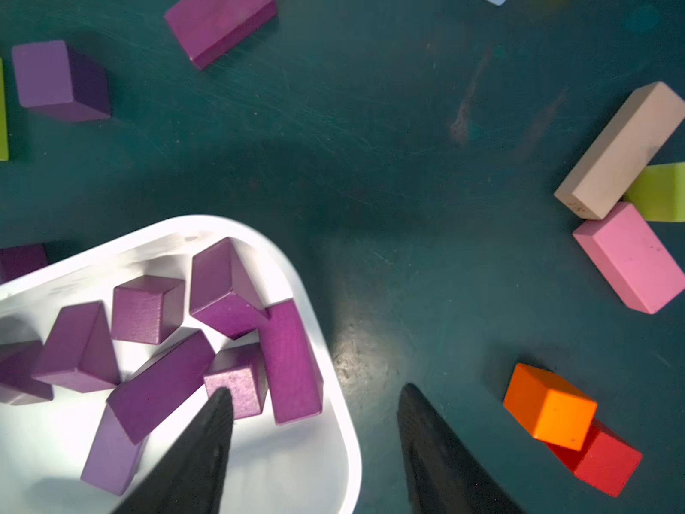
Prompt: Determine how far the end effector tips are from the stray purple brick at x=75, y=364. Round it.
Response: Close to 15 cm.

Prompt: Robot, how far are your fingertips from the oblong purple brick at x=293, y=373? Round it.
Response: It measures 8 cm.

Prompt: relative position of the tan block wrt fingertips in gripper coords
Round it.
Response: That's 18 cm right, 7 cm up and 12 cm forward.

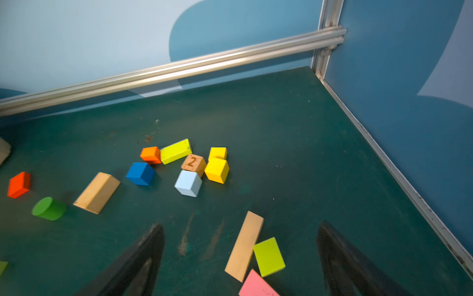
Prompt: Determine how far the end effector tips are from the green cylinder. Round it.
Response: Close to 38 cm.

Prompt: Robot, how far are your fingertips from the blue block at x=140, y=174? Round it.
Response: It measures 27 cm.

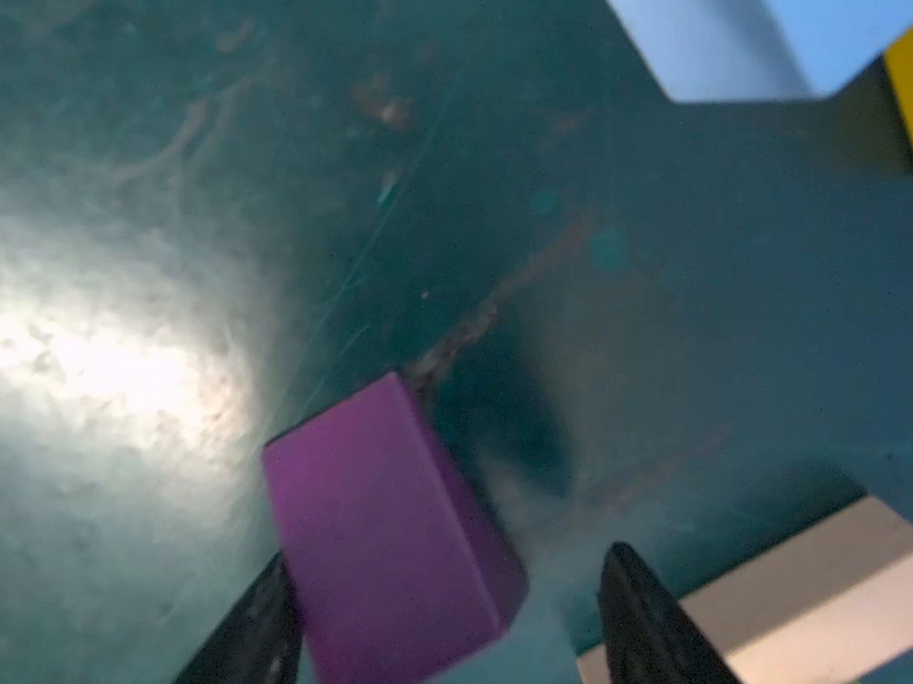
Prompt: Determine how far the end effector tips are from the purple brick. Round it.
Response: Close to 2 cm.

